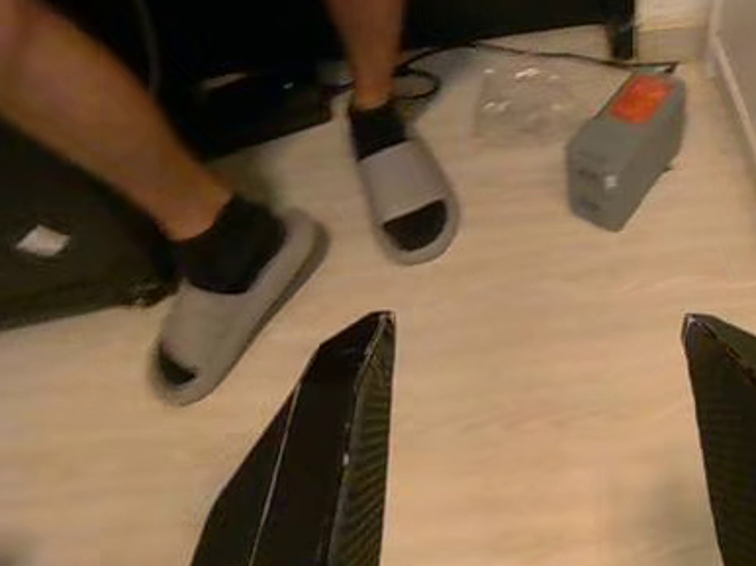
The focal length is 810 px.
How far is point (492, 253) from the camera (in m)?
0.98
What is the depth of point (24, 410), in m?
0.94
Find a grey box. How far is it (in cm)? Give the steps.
Position in the image: (627, 149)
Opposite edges: (574, 212), (679, 76)
Span in the image = √((679 − 574)² + (212 − 76)²) = 172 px
Physical span ≈ 20.2 cm
Depth = focal length × physical span / span in the image = 810 × 20.2 / 172 = 95.1 cm
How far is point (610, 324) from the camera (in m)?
0.90
